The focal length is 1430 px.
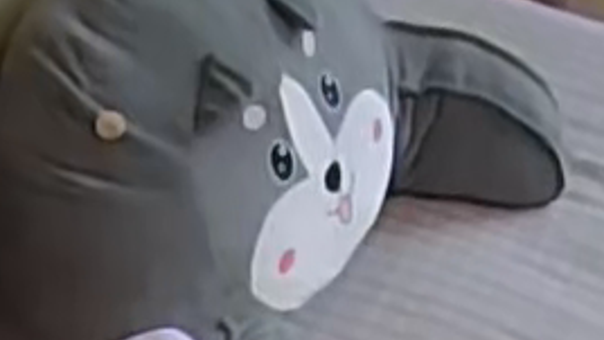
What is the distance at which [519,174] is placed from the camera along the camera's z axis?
136.2 centimetres

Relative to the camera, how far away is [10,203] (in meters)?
1.02

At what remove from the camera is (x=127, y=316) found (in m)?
1.01

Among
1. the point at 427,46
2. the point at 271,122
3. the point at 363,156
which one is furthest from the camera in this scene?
the point at 427,46

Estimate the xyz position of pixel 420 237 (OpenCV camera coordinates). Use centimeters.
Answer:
(10.6, 6.1, 130.9)

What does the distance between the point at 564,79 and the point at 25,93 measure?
0.71 metres

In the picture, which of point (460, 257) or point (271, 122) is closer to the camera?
point (271, 122)

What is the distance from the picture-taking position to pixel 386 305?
1.23 m

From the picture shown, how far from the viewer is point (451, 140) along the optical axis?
1328mm

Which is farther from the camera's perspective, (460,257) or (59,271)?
(460,257)

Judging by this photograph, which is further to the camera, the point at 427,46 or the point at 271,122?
the point at 427,46

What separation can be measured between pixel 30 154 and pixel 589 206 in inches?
24.41

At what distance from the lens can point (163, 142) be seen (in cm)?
100.9

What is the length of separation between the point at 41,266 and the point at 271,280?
176 millimetres

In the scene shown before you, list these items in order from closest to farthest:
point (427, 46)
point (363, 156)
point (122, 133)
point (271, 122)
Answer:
1. point (122, 133)
2. point (271, 122)
3. point (363, 156)
4. point (427, 46)

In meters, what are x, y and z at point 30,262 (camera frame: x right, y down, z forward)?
(-0.197, 0.067, 1.025)

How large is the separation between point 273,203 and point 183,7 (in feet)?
0.54

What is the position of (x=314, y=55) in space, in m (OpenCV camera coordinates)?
(0.009, -0.093, 1.170)

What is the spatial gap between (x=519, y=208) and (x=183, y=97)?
1.551 feet

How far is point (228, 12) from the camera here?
1105 millimetres

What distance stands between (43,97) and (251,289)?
8.42 inches

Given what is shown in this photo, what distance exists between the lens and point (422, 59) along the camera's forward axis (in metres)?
1.32

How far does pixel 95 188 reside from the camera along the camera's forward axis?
38.95 inches
